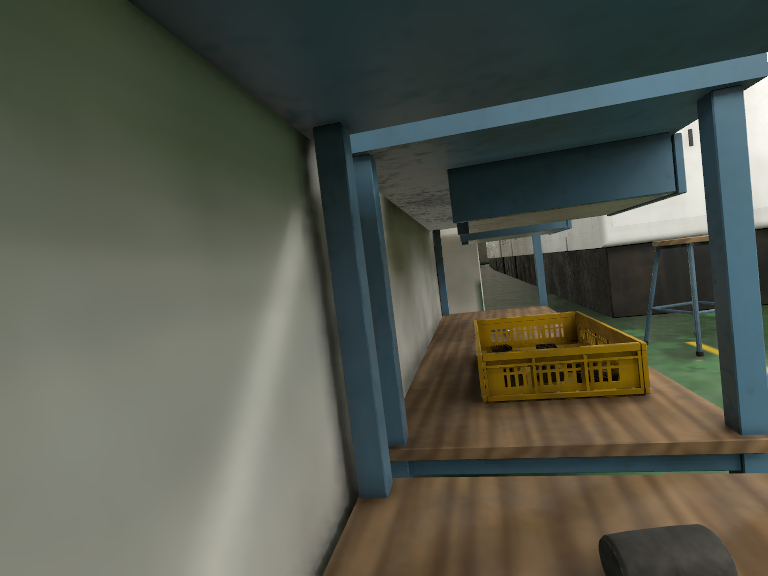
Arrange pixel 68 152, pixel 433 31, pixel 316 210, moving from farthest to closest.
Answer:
pixel 316 210 → pixel 433 31 → pixel 68 152

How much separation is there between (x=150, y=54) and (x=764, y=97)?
12.771 ft

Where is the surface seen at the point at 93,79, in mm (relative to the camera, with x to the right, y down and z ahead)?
(-190, -137, 267)

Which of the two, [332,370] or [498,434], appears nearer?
[332,370]

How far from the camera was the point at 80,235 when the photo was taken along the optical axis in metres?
0.245

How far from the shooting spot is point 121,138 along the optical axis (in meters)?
0.284

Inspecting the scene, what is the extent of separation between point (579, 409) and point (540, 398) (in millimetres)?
89

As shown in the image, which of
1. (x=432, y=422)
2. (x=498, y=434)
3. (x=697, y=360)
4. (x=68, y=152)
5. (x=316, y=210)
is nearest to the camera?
(x=68, y=152)

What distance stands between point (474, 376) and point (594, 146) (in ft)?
2.223

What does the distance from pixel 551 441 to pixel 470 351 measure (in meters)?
0.803

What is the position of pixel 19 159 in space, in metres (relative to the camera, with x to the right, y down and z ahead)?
(-0.193, -0.068, 0.216)

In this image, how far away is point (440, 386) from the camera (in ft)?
3.751

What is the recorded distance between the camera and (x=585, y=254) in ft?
12.166

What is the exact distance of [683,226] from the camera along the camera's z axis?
294.4 centimetres

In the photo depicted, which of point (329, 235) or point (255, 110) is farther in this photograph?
point (329, 235)

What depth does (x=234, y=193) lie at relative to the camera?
0.418 m

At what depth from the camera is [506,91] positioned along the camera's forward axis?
55.8cm

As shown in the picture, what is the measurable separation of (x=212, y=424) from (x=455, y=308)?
260.5 centimetres

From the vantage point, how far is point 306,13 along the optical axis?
344mm

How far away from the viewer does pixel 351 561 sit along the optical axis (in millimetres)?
489

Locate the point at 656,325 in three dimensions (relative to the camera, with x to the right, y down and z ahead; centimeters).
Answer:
(183.0, 25.2, 273.4)

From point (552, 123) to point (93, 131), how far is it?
2.288 feet

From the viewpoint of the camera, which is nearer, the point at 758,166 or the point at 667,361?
the point at 667,361
